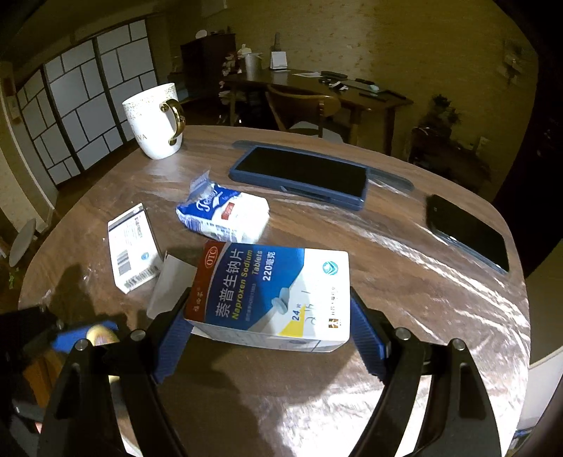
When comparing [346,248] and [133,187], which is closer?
[346,248]

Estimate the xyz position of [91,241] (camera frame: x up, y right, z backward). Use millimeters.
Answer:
(-5, -233, -210)

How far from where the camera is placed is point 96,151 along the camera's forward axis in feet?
6.59

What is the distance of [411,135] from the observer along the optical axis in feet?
3.60

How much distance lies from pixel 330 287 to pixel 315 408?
90mm

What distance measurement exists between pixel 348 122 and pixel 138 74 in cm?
268.7

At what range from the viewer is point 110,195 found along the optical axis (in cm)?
26.8

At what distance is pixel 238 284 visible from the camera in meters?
0.10

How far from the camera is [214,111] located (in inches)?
99.18

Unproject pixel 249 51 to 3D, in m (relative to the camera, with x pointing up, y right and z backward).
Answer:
(1.916, -0.231, -1.618)

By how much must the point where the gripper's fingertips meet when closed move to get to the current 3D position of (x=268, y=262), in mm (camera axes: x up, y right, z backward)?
(24, -3, 20)

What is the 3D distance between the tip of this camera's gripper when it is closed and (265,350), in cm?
4.4

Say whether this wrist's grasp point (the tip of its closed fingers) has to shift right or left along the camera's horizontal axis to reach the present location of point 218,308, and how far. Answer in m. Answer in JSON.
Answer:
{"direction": "left", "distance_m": 0.026}

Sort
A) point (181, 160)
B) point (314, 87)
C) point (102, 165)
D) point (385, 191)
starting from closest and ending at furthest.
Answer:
point (385, 191), point (181, 160), point (314, 87), point (102, 165)

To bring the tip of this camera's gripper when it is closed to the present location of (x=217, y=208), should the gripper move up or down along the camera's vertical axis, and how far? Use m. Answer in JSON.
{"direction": "up", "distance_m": 0.062}

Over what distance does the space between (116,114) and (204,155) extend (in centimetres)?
292.2

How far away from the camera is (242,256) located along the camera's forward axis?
11.2 cm

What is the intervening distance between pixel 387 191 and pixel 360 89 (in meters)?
1.31

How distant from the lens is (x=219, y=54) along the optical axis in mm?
1850

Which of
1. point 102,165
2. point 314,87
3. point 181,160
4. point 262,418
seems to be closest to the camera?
point 262,418

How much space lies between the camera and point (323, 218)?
0.21m

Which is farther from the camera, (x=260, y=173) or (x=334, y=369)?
(x=260, y=173)

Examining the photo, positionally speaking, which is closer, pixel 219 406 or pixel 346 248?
pixel 219 406

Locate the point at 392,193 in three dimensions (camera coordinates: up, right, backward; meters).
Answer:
(0.054, 0.150, -0.236)

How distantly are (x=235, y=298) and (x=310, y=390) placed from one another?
0.09m

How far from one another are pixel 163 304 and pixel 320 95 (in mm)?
1018

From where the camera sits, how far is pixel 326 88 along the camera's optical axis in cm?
103.9
